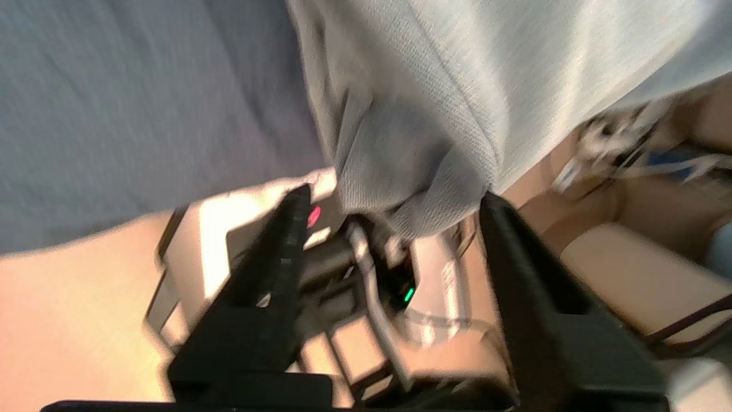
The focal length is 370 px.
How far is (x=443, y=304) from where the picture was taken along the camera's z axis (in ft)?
2.459

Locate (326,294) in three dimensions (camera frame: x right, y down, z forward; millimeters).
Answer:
(-76, 156, 702)

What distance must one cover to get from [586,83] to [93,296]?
2.993ft

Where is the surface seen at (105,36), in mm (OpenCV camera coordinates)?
(-92, -62, 130)

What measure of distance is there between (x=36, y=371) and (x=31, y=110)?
86.6cm

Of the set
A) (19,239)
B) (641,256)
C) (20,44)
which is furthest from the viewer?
(641,256)

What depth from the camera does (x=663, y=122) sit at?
1060 millimetres

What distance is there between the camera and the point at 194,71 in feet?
0.515

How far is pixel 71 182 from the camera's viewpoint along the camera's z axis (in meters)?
0.174

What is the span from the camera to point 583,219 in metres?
1.161

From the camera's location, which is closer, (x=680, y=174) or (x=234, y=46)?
(x=234, y=46)

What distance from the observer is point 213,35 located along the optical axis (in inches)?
5.85

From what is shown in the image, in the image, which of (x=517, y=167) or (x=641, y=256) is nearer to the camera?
(x=517, y=167)

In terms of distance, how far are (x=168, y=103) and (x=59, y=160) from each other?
0.175 feet

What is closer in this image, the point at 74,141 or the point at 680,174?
the point at 74,141

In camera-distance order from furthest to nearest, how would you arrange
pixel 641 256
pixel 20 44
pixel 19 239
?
pixel 641 256 > pixel 19 239 > pixel 20 44

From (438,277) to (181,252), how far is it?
17.94 inches

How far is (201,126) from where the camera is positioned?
0.185m

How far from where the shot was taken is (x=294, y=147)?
0.764 ft

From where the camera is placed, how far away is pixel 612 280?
0.945m

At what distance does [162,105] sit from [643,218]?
137.1 centimetres

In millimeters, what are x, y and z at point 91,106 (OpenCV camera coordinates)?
(-110, -42, 148)

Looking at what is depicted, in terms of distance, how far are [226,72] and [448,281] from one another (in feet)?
2.098
